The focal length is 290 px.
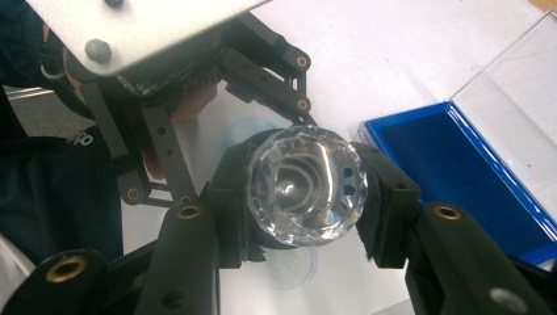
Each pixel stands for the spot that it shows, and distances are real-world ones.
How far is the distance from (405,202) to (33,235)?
0.881 ft

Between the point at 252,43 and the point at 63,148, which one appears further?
the point at 63,148

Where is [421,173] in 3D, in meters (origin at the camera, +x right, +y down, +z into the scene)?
(0.105, 0.011, 0.208)

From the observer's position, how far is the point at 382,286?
18.0 centimetres

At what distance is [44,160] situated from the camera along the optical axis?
0.26 m

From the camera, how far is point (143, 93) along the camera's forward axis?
11.9cm

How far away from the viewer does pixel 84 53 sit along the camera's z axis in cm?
7.5

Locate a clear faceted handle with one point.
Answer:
(305, 188)

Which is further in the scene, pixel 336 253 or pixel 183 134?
pixel 183 134

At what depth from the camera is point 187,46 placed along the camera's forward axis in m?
0.12

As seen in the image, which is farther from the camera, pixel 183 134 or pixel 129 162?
pixel 183 134

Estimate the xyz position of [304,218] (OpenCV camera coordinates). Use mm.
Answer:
(8, 18, 84)

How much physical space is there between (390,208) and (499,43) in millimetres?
351

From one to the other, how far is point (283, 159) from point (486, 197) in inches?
7.26

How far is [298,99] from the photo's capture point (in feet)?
0.47

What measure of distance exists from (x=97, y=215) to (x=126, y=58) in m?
0.20

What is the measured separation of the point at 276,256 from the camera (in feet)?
0.61

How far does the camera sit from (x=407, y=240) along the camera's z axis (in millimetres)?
78
